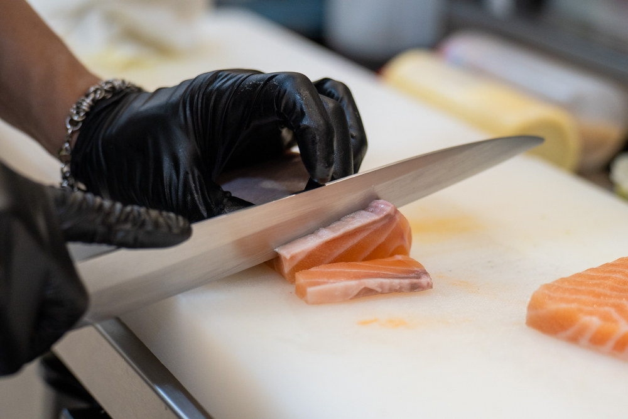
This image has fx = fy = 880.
In this image, the depth of the salmon fillet block at 347,241 is roughly 42.9 cm.
In this image, the depth of the black nitrile glove at 214,137 is roughly 45.4 cm.
From the lens, the chef's knife at 274,227 is about 41.4 cm away.
In this image, the depth of pixel 267,217 is roughly 40.9 cm.
